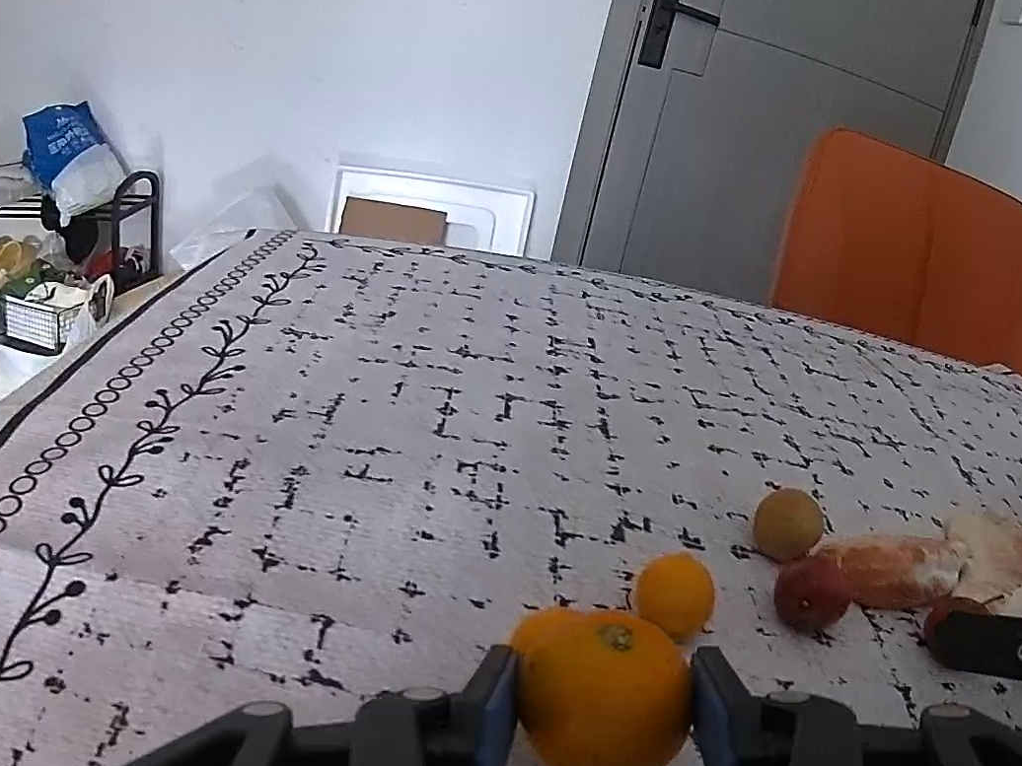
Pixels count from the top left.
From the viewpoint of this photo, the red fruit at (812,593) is 22.3 cm away.
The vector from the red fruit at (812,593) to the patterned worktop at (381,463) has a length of 15.0 cm.
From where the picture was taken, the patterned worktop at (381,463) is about 24.5 cm away.
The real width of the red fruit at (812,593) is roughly 2.4 cm.
